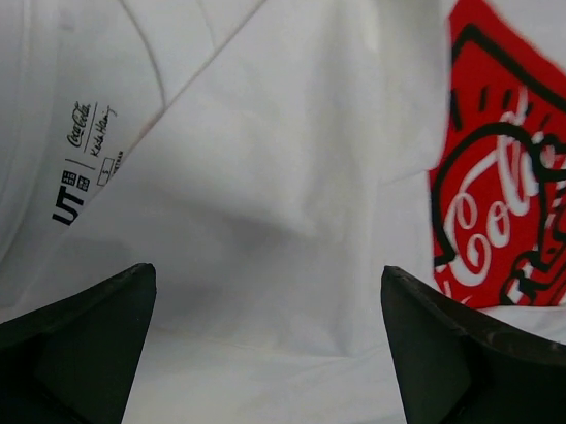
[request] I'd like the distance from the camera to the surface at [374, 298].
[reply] The depth is 247 mm.
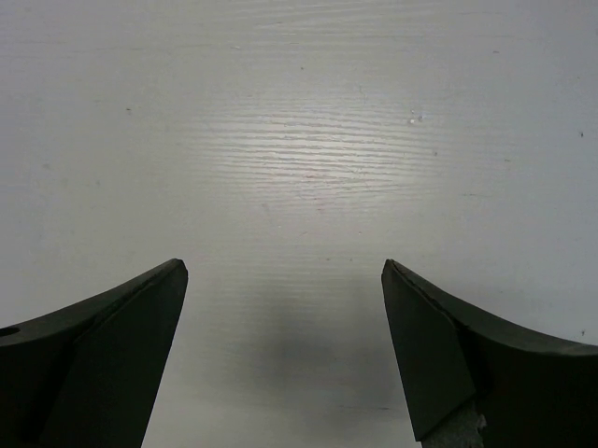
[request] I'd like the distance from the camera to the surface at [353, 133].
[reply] The depth is 222 mm.
